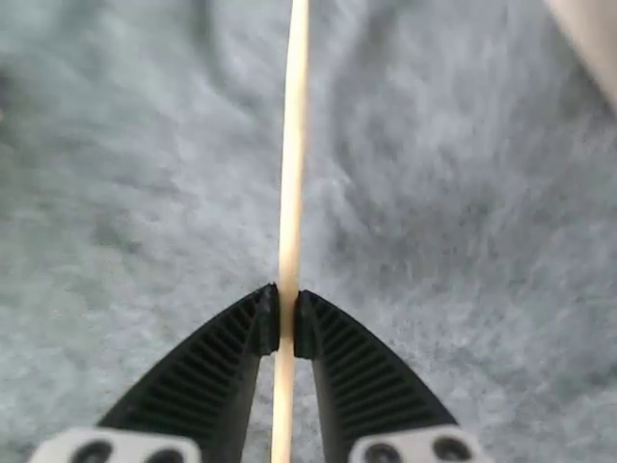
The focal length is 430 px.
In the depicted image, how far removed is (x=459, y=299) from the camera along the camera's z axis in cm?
15.8

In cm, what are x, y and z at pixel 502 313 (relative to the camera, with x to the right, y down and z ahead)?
(6.8, 3.0, 16.0)

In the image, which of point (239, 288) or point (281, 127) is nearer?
point (281, 127)

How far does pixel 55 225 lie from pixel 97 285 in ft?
0.081

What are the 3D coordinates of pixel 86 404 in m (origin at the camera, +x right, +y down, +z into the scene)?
(-0.091, 0.068, 0.171)

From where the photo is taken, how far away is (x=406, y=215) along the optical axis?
14.5 cm

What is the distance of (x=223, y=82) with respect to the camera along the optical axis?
5.06 inches

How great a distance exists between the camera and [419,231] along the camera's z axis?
148mm

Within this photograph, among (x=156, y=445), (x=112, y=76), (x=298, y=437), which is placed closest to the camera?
(x=156, y=445)

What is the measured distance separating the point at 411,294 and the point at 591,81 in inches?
3.43

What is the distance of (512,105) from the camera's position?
0.133m

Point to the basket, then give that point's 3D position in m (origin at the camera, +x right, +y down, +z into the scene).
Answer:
(591, 29), at (0.074, -0.055, 0.118)

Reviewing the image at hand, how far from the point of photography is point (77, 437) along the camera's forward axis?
0.071m

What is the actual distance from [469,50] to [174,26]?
85mm

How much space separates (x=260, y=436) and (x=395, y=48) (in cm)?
15.4

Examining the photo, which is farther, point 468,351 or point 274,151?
point 468,351

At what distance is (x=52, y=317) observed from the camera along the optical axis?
157 mm

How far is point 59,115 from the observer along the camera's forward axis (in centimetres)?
13.1
